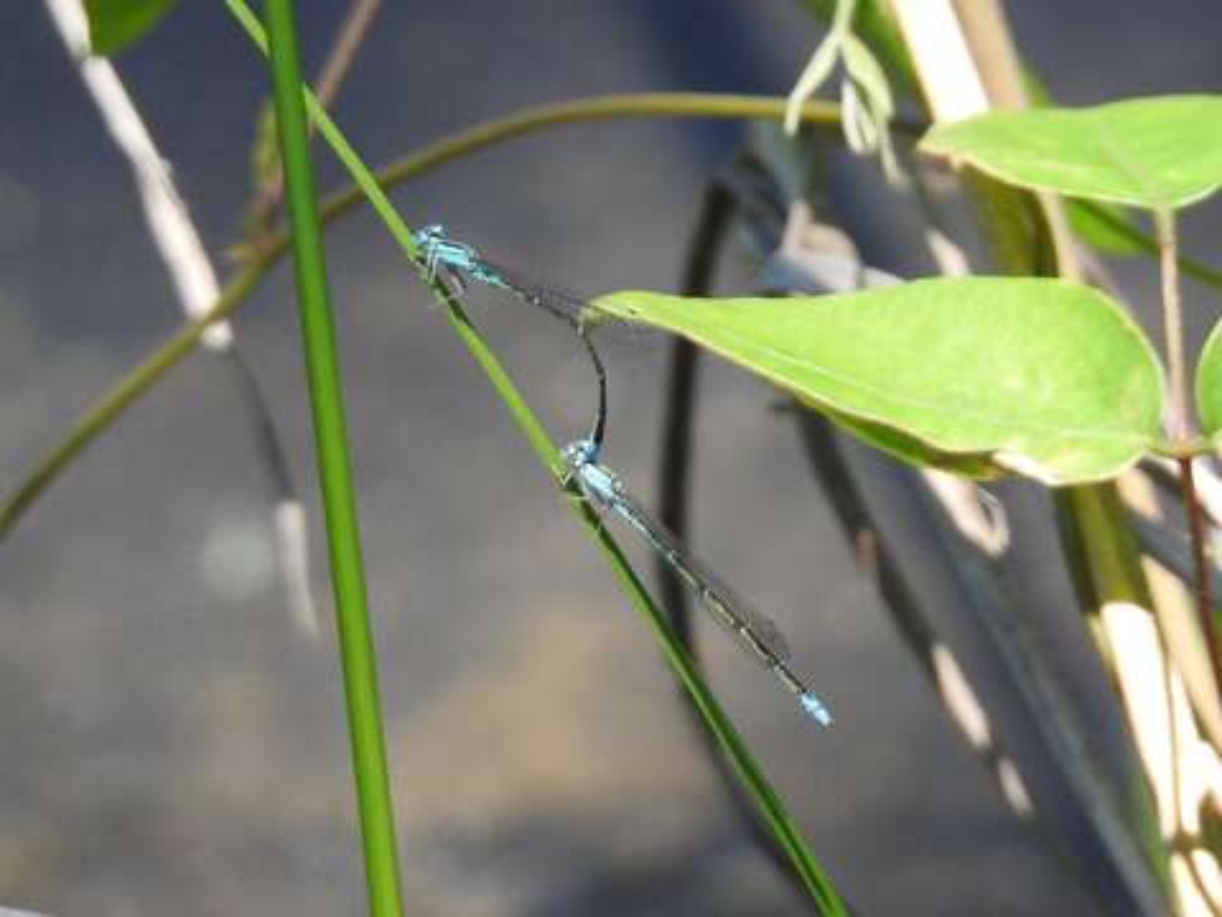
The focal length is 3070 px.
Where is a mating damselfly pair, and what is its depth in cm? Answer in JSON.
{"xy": [609, 482], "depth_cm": 27.1}
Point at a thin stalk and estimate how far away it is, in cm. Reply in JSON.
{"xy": [1172, 327], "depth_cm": 22.5}
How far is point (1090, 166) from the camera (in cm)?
22.8
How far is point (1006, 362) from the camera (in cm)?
21.5
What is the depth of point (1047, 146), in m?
0.23
